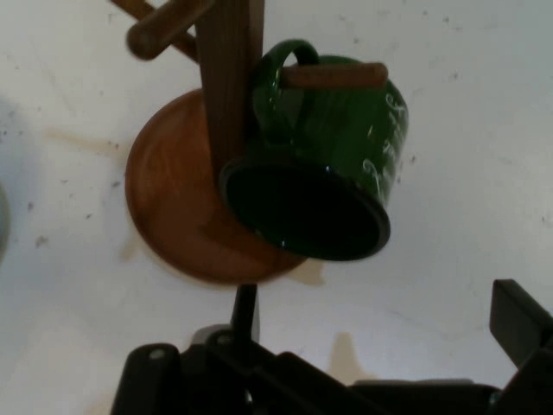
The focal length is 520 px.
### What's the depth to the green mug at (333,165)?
0.229 m

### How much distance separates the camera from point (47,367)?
0.324 m

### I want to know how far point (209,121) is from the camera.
0.272 m

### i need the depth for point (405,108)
0.277 m

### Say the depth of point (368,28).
0.433 m

